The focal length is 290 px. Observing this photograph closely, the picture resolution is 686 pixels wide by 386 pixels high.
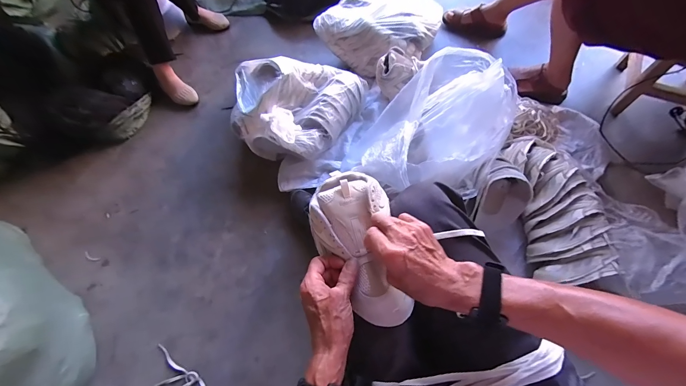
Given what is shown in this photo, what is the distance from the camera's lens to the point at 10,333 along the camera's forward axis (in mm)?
600

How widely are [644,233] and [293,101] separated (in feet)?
3.840

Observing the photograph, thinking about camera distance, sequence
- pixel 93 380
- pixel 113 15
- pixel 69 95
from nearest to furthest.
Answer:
pixel 93 380 < pixel 69 95 < pixel 113 15

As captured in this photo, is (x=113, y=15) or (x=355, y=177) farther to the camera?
(x=113, y=15)

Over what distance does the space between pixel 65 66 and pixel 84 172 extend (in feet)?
1.567

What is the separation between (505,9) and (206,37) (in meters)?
1.326

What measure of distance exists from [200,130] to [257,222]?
464 millimetres

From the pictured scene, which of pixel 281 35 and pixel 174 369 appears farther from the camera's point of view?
pixel 281 35

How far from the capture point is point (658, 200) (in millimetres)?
960

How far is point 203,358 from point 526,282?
85.4 cm

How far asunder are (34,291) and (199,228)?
0.403 meters

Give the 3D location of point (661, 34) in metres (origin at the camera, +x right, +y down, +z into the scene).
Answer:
(0.874, -0.436, 0.807)

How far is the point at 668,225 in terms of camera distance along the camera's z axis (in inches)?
34.51

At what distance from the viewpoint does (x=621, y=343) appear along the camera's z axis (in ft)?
0.861

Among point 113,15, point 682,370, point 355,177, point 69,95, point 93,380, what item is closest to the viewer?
point 682,370

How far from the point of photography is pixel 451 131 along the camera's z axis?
86.9cm

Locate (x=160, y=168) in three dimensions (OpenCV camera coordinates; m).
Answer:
(-0.675, -0.092, 1.088)

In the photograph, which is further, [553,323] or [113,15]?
[113,15]

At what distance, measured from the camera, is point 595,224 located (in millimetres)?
796

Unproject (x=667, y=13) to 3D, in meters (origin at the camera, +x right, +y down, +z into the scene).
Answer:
(0.852, -0.472, 0.773)

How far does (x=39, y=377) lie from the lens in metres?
0.662

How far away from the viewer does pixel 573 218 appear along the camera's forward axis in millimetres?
820

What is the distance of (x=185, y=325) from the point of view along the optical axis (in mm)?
859
